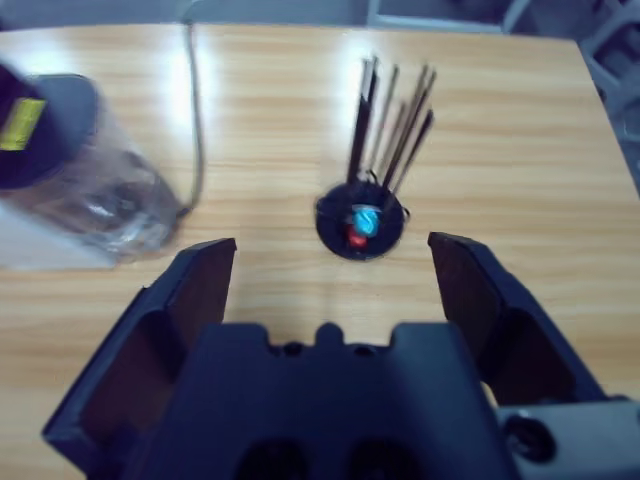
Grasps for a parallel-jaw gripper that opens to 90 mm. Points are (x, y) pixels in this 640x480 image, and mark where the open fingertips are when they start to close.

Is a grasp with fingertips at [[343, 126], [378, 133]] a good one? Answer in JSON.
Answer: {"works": true}

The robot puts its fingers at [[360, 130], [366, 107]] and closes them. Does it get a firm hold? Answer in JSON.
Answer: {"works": false, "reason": "too_narrow"}

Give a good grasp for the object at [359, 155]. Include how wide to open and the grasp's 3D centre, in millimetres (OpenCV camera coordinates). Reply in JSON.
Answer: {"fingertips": [[342, 114], [383, 120]], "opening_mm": 32, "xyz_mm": [27, -106, 230]}

